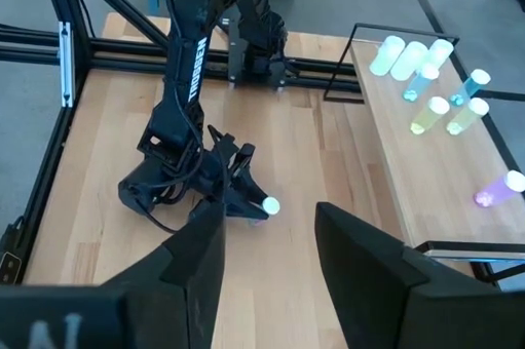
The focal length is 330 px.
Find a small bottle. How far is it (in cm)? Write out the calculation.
Location: (436, 109)
Endpoints: (412, 131), (444, 99)
Size in the image = √((444 − 412)² + (131 − 99)²) = 45 px
True size ≈ 6.5 cm
Depth = focal length × true size ÷ size in the image = 330 × 6.5 ÷ 45 = 47.7 cm
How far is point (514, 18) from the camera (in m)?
2.76
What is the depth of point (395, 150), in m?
0.49
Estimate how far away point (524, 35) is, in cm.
264.1
